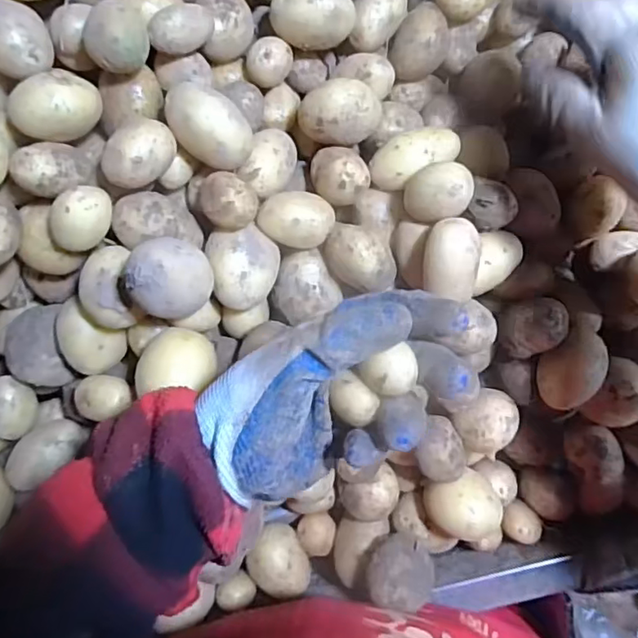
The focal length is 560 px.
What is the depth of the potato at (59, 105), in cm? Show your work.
Edge pixels: (5, 107), (102, 107)
True size: about 5.8 cm
Size in pixels = 102 - 5 = 97 px
Depth = focal length * true size / size in pixels = 560 * 5.8 / 97 = 33.5 cm
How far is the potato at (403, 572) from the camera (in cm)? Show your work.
Edge pixels: (400, 532), (400, 611)
True size: about 5.5 cm
Size in pixels = 611 - 532 = 79 px
Depth = focal length * true size / size in pixels = 560 * 5.5 / 79 = 39.0 cm
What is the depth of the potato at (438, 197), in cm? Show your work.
Edge pixels: (403, 193), (474, 193)
True size: about 4.6 cm
Size in pixels = 474 - 403 = 71 px
Depth = focal length * true size / size in pixels = 560 * 4.6 / 71 = 36.3 cm
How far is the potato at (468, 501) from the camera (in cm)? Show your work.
Edge pixels: (424, 505), (503, 505)
True size: about 5.7 cm
Size in pixels = 503 - 424 = 79 px
Depth = focal length * true size / size in pixels = 560 * 5.7 / 79 = 40.4 cm
